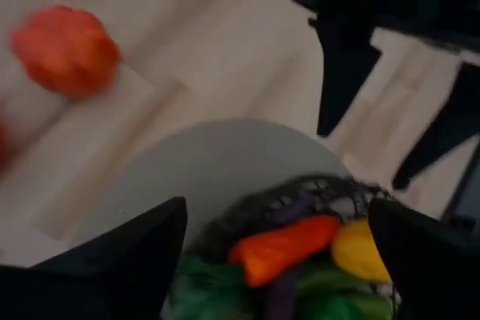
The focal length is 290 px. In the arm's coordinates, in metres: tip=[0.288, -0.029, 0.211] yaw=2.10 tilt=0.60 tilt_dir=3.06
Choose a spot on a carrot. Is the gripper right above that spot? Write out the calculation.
Carrot: pixel (285, 247)
Where the gripper would land: (191, 205)
Offset right in the picture ≈ 0.070 m
Offset up in the picture ≈ -0.036 m
Picture right, in the arm's axes = (cos(yaw), sin(yaw)) = (cos(2.10), sin(2.10)) = (-0.505, 0.863)
Picture up, in the arm's axes = (-sin(yaw), cos(yaw)) = (-0.863, -0.505)
Move = offset right · picture right + offset up · picture up = 0.070 · (-0.505, 0.863) + (-0.036) · (-0.863, -0.505) = (-0.004, 0.079) m
New position = tip + move = (0.288, -0.029) + (-0.004, 0.079) = (0.284, 0.050) m
Length of the move = √((-0.004)² + 0.079²) = 0.079 m
Lined up (within 0.02 m)? 0.079 ≥ 0.02, so no
